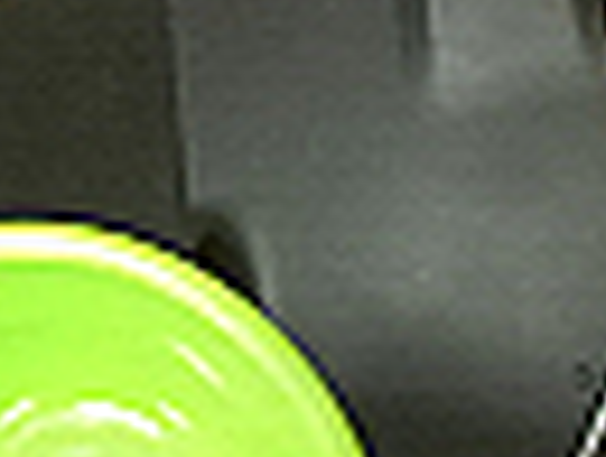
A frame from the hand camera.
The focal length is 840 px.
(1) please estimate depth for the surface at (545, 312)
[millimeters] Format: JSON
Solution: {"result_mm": 394}
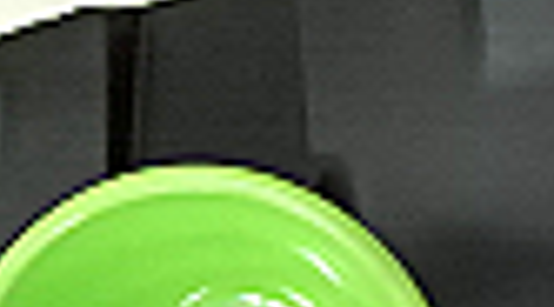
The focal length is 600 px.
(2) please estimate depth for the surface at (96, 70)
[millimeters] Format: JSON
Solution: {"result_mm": 570}
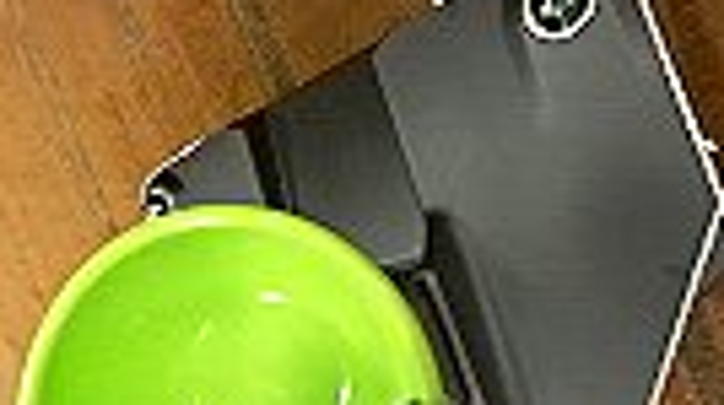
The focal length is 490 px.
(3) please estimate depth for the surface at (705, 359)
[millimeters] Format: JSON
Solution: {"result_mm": 649}
